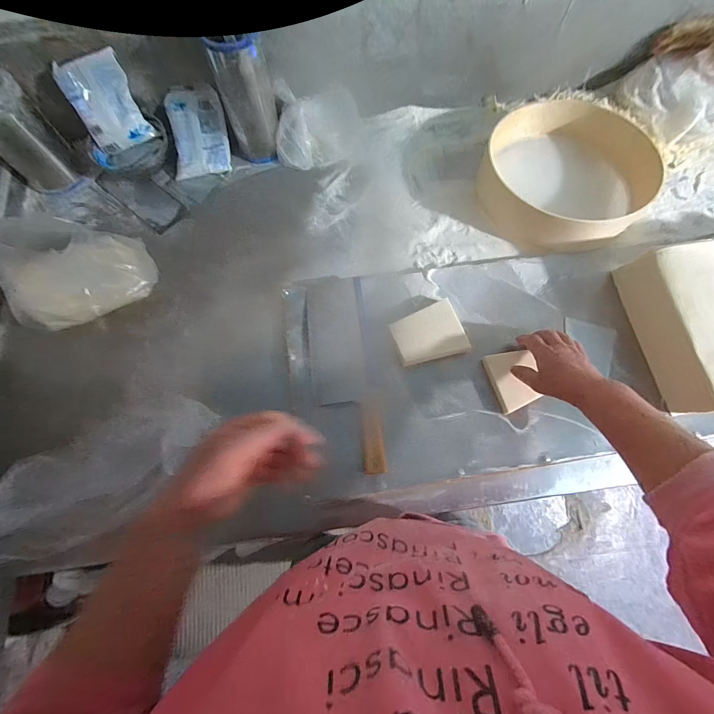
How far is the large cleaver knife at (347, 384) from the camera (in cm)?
53.3
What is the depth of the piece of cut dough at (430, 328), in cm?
54.2
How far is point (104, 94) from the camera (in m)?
0.587
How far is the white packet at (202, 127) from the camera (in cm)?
64.6
